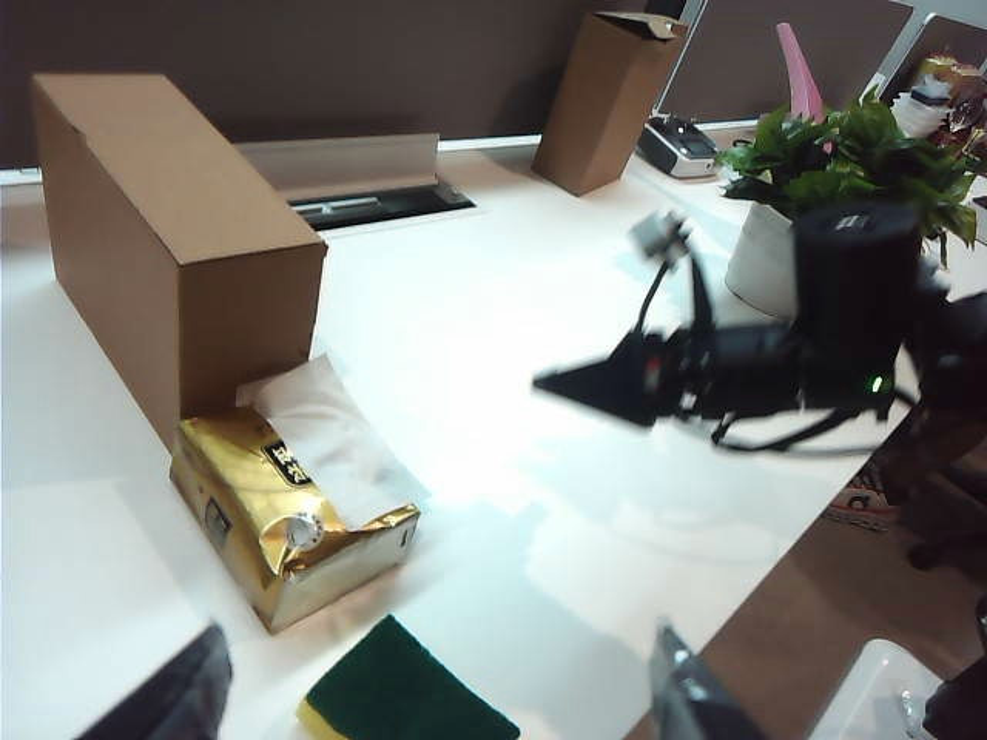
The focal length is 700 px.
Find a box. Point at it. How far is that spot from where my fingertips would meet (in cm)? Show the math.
Where the fingertips would meet: pixel (438, 652), depth: about 9.5 cm
Box: pixel (190, 270), depth: about 38.4 cm
Ahead = object depth - fingertip depth = 38.4 - 9.5 = 28.9 cm
Right of the fingertips: about -16.3 cm
Down from the fingertips: about -9.3 cm
Total distance = sqrt(ahead^2 + right^2 + down^2) = sqrt(28.9^2 + (-16.3)^2 + (-9.3)^2) = 34.5 cm
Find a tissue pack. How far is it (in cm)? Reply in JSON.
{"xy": [275, 531], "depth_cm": 40.5}
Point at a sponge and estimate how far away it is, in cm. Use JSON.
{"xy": [386, 692], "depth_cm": 38.5}
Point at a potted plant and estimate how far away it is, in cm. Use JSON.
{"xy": [799, 165], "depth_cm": 87.2}
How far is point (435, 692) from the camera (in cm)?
39.3
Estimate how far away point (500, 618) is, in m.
0.475
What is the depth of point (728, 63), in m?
1.479
